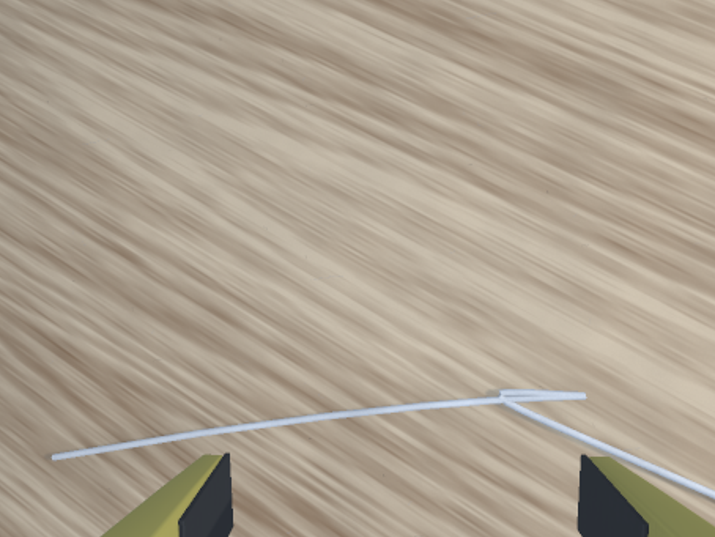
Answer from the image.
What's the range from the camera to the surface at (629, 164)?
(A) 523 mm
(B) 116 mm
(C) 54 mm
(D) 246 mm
D
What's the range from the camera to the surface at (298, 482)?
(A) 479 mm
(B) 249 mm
B
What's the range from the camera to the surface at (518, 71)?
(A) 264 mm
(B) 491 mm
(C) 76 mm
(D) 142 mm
A
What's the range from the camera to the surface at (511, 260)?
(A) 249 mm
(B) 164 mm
A
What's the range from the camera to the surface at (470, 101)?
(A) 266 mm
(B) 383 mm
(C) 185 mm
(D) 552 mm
A
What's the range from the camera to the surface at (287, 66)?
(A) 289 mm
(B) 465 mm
A
